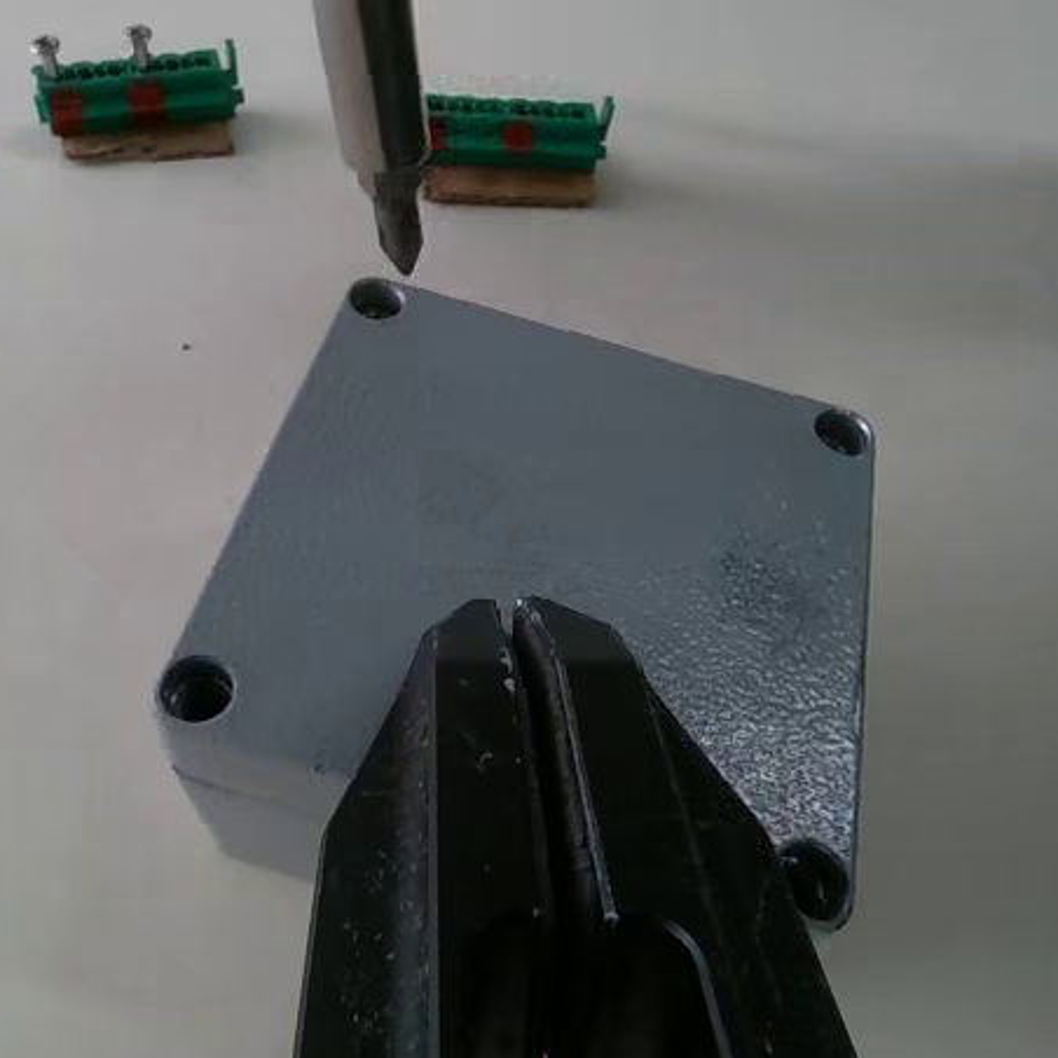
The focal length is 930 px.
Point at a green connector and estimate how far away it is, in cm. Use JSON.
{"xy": [473, 129], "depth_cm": 22.8}
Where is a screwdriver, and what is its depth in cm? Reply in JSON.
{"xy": [368, 52], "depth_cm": 9.3}
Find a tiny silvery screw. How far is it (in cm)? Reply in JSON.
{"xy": [47, 45], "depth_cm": 21.6}
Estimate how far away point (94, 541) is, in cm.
17.8
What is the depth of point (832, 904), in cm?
9.2
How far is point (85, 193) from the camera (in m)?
0.228
